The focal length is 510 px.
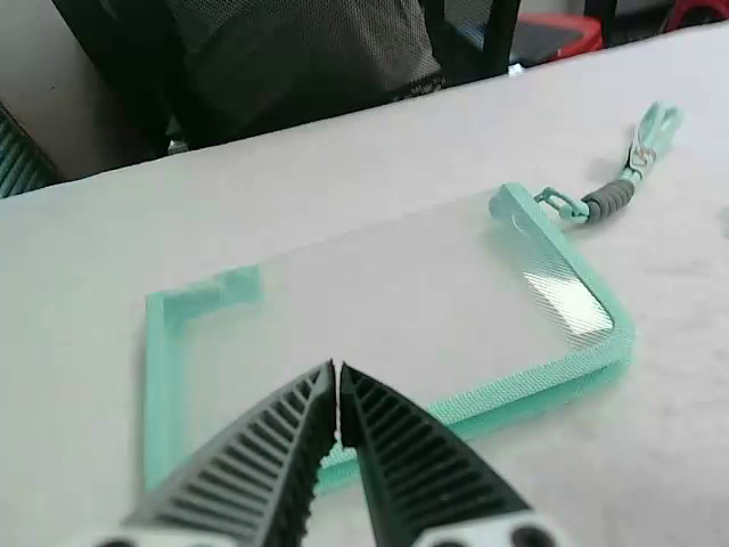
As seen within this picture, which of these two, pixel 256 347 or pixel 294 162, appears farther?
pixel 294 162

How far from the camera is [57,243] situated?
39.6 centimetres

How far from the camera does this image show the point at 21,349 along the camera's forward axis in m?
0.32

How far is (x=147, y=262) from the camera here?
354mm

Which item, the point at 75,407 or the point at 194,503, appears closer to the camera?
the point at 194,503

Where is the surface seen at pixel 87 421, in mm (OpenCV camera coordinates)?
(-146, 75, 270)

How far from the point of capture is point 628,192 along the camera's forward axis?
319 millimetres

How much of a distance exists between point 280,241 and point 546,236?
167 mm

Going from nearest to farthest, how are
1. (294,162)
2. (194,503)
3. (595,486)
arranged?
(194,503), (595,486), (294,162)

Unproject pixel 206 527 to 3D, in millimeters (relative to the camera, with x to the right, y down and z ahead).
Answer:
(-25, 39, 80)

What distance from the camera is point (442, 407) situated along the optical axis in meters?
0.23

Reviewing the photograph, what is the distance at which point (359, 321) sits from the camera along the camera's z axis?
0.932 feet

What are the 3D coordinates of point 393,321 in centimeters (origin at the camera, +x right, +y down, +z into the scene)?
(1.5, 2.5, 28.1)

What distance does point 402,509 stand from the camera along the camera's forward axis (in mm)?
86

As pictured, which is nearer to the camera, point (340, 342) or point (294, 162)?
point (340, 342)

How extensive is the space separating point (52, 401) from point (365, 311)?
17.9cm

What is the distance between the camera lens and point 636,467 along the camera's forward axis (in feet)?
0.70

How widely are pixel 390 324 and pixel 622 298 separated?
125 millimetres

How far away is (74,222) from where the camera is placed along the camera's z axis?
1.356 ft

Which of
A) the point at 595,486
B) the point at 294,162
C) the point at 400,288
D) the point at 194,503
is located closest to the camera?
the point at 194,503

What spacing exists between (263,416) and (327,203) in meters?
0.27

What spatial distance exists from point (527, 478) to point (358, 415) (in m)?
0.14

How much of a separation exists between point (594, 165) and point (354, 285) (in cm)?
19.3
